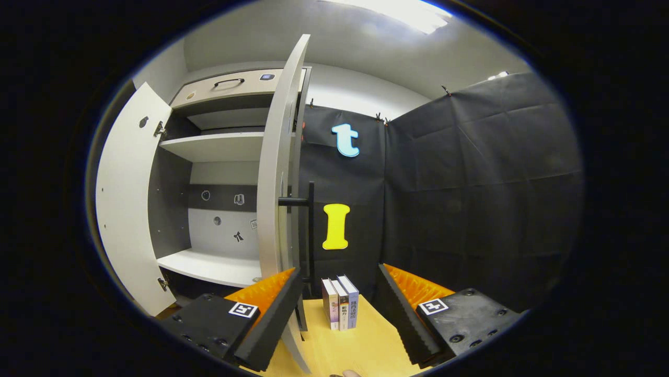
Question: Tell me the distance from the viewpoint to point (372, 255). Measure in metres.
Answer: 1.026 metres or so.

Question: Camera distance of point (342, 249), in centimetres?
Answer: Point (342, 249) sits about 99.2 centimetres away.

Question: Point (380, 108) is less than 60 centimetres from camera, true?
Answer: no

